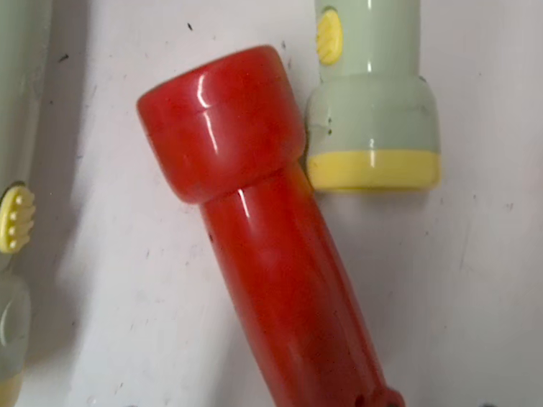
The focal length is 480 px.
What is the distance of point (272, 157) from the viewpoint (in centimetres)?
13.6

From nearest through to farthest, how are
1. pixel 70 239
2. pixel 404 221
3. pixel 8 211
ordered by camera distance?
pixel 8 211 < pixel 70 239 < pixel 404 221

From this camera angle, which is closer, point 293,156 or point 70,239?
point 293,156

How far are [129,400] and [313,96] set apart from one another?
110 millimetres

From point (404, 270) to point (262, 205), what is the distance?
8.0 centimetres

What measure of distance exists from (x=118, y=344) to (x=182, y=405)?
29mm

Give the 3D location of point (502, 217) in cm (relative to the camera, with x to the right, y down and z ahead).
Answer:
(10.0, 0.5, 20.2)

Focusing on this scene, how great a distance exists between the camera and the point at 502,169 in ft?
0.661

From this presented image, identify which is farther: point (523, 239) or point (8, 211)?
point (523, 239)

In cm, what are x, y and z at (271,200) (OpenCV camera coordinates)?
(0.1, -0.1, 14.0)

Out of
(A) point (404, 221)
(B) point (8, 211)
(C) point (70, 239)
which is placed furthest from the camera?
(A) point (404, 221)

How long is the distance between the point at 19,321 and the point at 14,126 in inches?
1.86

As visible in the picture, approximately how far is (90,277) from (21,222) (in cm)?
3.4

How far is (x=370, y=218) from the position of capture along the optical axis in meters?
0.187

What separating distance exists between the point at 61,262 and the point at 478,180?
0.527 ft

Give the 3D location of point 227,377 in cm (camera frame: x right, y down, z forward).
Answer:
(-1.4, 5.5, 17.6)

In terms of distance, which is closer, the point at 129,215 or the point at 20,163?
the point at 20,163

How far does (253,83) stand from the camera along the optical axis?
5.20 inches

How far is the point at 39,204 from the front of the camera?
16.0 cm

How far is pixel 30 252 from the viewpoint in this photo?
16.0 cm

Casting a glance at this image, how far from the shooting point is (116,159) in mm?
165

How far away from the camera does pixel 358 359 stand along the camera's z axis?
5.95 inches

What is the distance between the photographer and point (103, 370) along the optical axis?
16.6cm
